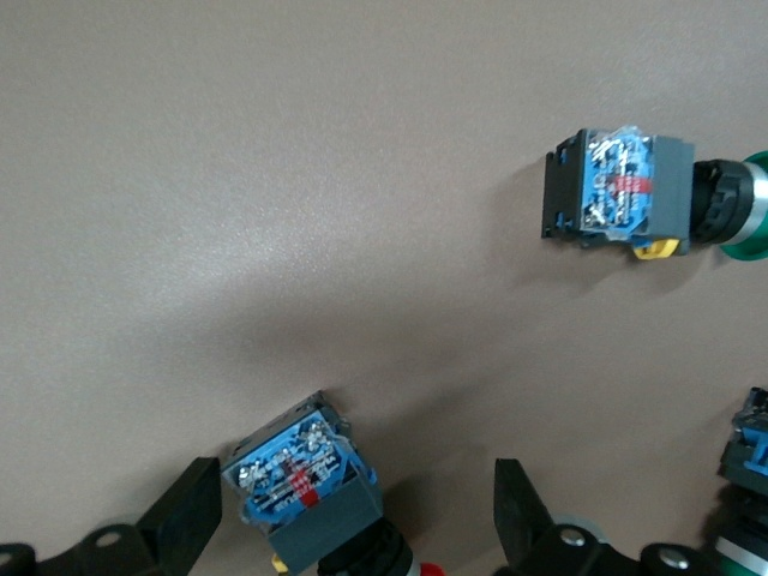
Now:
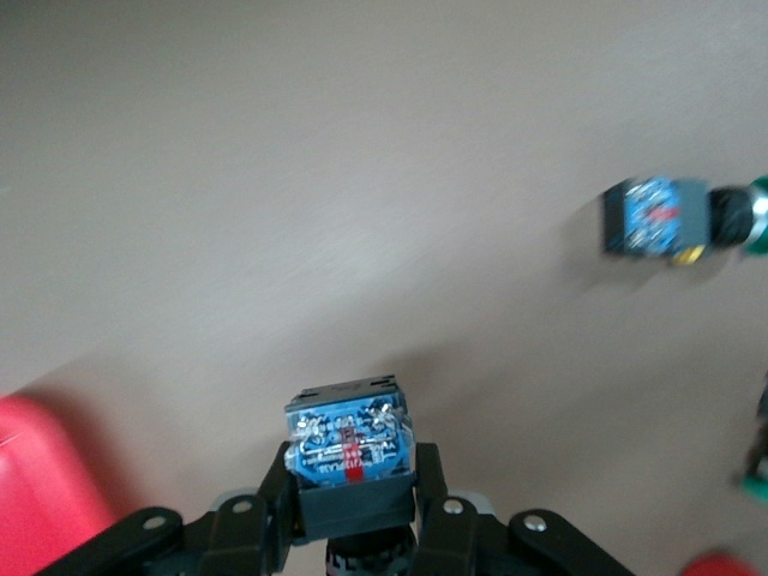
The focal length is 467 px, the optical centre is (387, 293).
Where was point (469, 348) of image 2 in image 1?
[345, 359]
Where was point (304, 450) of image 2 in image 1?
moved
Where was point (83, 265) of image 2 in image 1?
out of view
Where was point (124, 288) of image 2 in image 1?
out of view
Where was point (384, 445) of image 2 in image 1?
moved
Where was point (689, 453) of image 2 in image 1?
[632, 519]
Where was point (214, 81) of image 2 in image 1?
out of view
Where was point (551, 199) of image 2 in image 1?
[480, 153]
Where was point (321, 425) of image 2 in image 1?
moved
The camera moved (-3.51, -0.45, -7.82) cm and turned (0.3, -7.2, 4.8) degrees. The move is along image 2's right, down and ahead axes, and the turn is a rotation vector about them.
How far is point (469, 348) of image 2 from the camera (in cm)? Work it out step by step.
Same point in image 1: (345, 359)
Lens distortion: small
Without the rotation = (345, 359) rotated by (-0.3, 7.2, -4.8) degrees = (409, 362)
Parallax in x = 409 - 469 = -60 px
Pixels from centre = 409 - 387 = 22 px
Depth = (focal length * move right - pixels from centre * move ahead) / parallax = (467 * (-3.51) - 22 * (-7.82)) / (-60) = (-1639.17 - (-172.04)) / (-60) = -1467.13 / (-60) = 24.5 cm
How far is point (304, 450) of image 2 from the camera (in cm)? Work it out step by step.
Same point in image 1: it moved, so can't triangulate
Depth by eye ≈ 14.1 cm
